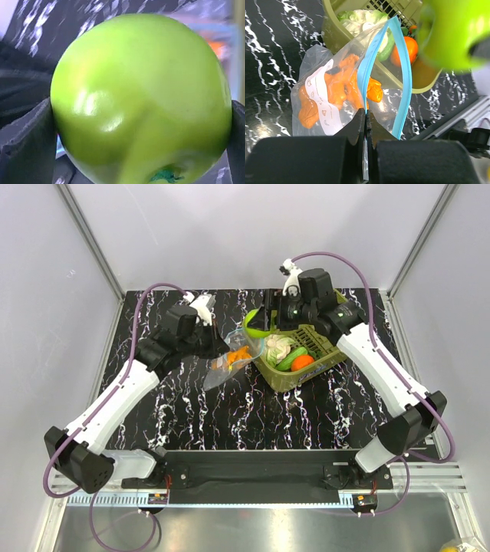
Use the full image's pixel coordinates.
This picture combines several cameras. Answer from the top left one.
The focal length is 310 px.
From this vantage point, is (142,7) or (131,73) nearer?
(131,73)

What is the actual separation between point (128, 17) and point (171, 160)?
5.9 centimetres

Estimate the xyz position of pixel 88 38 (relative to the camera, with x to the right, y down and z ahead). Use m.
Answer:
(-0.013, -0.021, 0.124)

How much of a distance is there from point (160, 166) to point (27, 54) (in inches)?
5.78

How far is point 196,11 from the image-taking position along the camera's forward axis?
1.492 feet

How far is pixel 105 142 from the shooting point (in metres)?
0.115

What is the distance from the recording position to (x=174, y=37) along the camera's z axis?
0.118 metres

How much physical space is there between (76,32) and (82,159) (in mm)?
504

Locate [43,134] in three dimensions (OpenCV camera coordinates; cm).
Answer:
(-2.9, 1.5, 11.8)

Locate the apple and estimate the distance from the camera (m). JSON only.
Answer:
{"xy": [141, 102], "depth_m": 0.109}

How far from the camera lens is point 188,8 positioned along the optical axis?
463 mm

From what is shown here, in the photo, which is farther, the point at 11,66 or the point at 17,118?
the point at 17,118

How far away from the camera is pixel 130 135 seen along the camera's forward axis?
112 mm

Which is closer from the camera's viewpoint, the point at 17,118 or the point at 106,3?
the point at 17,118

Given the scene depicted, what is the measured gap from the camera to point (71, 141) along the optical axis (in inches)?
4.90

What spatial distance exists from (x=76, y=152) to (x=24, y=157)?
0.028 m

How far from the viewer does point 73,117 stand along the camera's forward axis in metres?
0.119

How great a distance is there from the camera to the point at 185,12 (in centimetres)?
46.6
